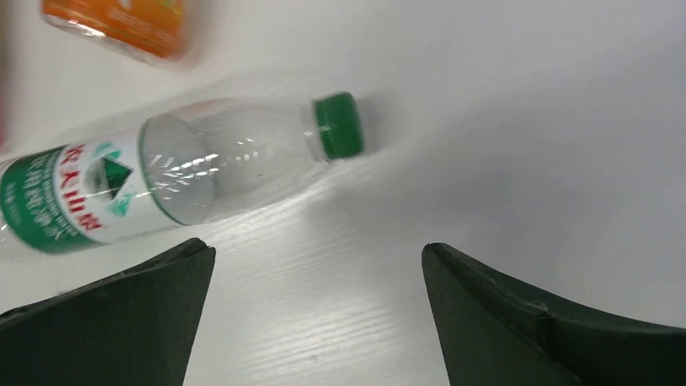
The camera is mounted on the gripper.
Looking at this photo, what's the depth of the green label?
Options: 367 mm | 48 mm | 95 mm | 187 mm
187 mm
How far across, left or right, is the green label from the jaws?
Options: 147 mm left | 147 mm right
147 mm left
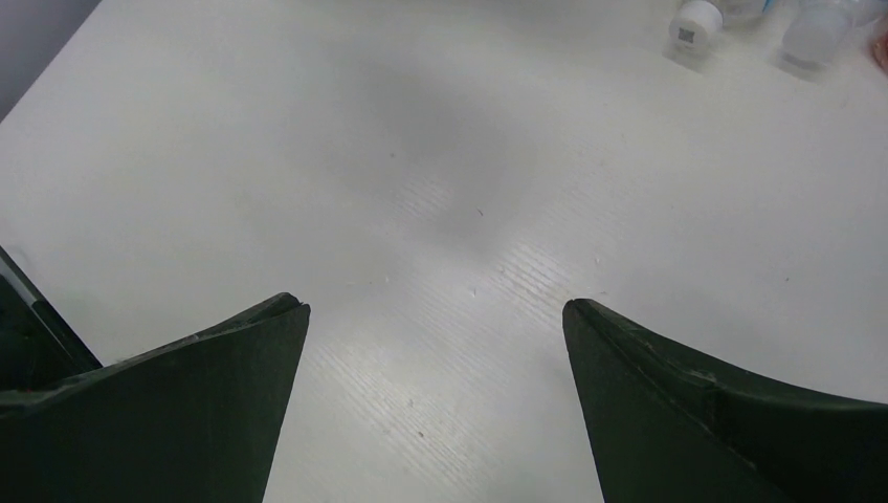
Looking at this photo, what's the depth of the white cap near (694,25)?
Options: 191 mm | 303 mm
303 mm
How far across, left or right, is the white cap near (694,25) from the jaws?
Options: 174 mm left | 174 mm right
174 mm right
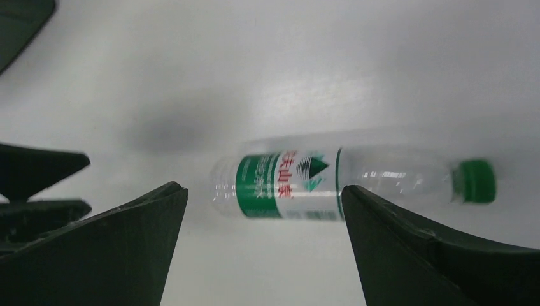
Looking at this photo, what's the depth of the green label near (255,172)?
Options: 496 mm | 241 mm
241 mm
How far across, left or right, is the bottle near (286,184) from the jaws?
17 mm right.
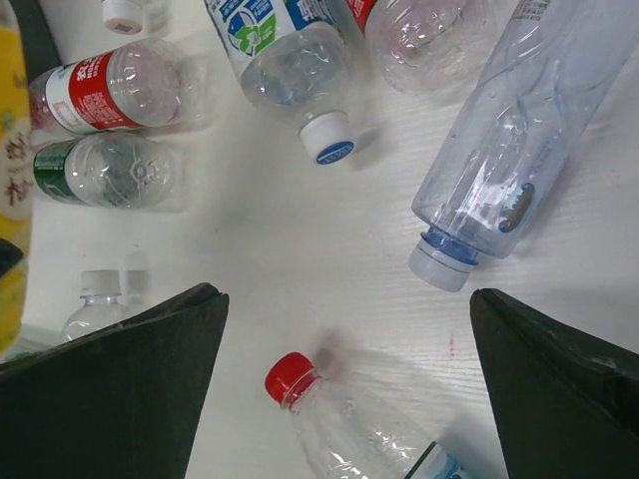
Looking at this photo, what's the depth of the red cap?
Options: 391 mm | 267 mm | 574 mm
267 mm
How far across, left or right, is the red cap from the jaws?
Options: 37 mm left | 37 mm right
37 mm left
